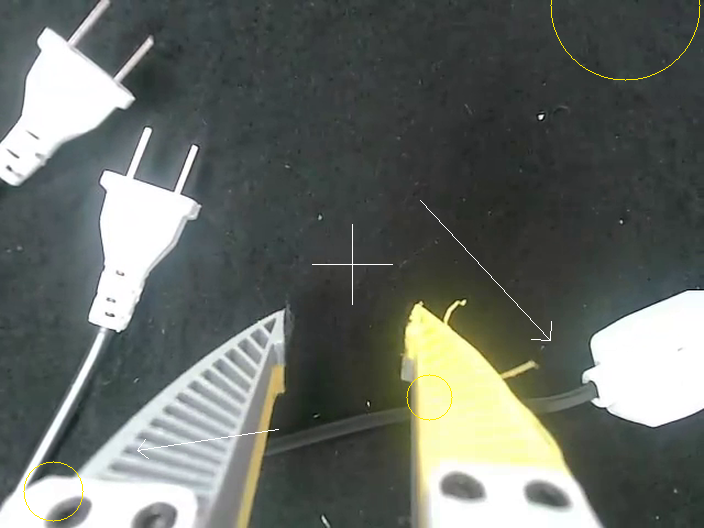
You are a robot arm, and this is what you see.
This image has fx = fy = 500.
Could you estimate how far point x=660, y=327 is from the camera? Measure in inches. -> 6.0
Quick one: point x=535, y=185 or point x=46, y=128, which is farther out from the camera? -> point x=535, y=185
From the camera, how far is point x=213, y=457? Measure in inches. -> 3.2
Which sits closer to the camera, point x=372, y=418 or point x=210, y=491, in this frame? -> point x=210, y=491
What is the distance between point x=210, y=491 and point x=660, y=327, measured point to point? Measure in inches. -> 5.5
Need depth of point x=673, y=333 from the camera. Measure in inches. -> 5.9
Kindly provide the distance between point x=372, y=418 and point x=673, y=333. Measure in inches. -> 3.7
